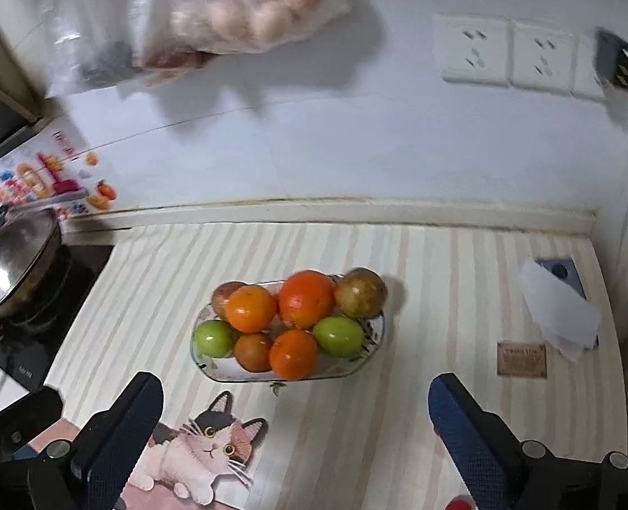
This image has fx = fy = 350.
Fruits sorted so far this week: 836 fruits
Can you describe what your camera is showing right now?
A plate of orange, green and brown fruits sits on a striped countertop, with a cartoon cat picture in front of it, a pot on the left and my black gripper fingers at the bottom.

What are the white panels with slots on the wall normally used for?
Plugging in electrical devices

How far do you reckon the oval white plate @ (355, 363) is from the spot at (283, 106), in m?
About 0.361 metres apart.

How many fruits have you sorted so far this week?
836 fruits

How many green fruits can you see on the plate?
Two

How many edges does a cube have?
12 edges

